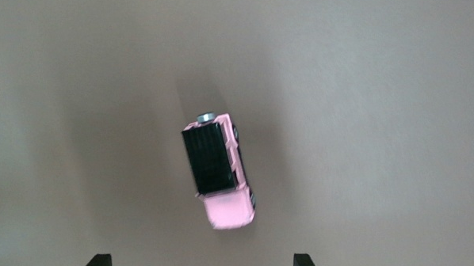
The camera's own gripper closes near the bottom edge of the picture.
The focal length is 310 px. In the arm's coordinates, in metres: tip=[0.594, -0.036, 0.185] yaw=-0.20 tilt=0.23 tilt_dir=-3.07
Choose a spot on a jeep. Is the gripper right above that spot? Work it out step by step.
Jeep: at (216, 172)
Spot straight below the gripper: (243, 187)
Gap right in the picture ≈ -0.021 m
Gap up in the picture ≈ 0.018 m
Picture right, in the arm's axes = (cos(yaw), sin(yaw)) = (cos(-0.20), sin(-0.20)) = (0.980, -0.199)
Picture up, in the arm's axes = (-sin(yaw), cos(yaw)) = (0.199, 0.980)
Move = gap right × picture right + gap up × picture up = -0.021 × (0.980, -0.199) + 0.018 × (0.199, 0.980) = (-0.017, 0.022) m
Target = tip + move = (0.594, -0.036) + (-0.017, 0.022) = (0.577, -0.014) m
Distance to move = √((-0.017)² + 0.022²) = 0.028 m
Lined up (within 0.02 m)? 0.028 ≥ 0.02, so no
